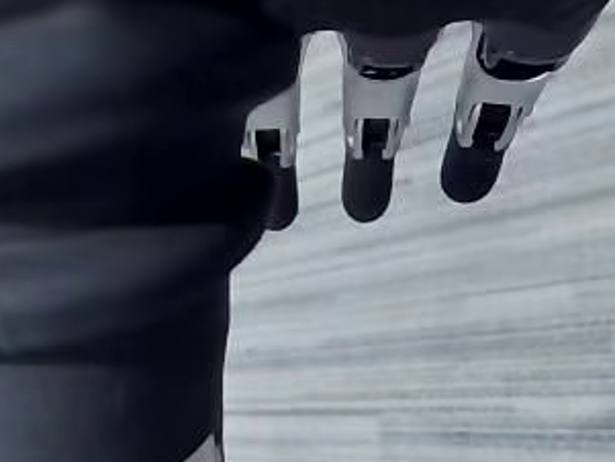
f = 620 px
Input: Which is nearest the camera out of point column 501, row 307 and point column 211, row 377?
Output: point column 211, row 377
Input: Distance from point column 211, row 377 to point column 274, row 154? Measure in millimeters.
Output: 92
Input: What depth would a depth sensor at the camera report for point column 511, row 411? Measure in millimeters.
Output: 621
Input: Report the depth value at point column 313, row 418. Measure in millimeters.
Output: 756
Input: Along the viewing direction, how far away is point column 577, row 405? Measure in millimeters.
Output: 588
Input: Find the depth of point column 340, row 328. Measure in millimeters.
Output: 780
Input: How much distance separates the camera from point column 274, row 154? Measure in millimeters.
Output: 153
